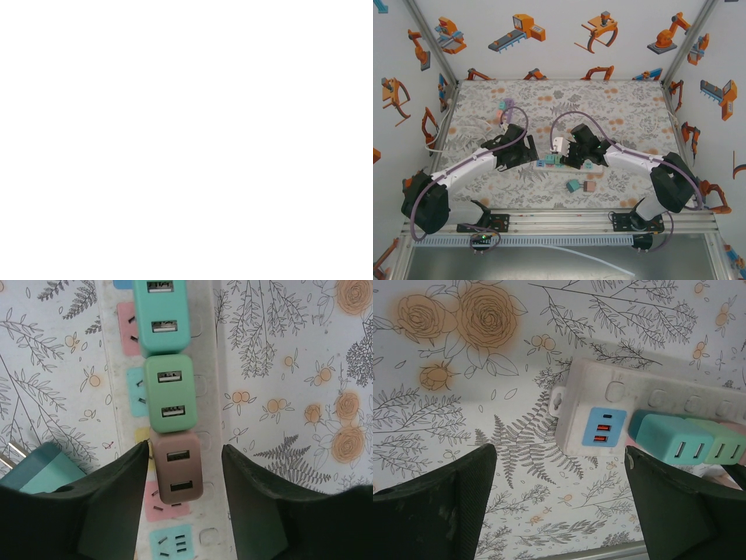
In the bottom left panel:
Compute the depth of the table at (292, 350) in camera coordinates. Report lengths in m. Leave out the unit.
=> 0.207
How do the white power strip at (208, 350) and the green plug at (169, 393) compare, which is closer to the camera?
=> green plug
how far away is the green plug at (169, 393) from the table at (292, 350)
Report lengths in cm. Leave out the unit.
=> 14.6
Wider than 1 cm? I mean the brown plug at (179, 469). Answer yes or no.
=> yes
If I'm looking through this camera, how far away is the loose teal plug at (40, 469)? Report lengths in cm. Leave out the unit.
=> 15.9
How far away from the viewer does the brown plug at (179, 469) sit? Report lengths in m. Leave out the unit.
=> 0.126
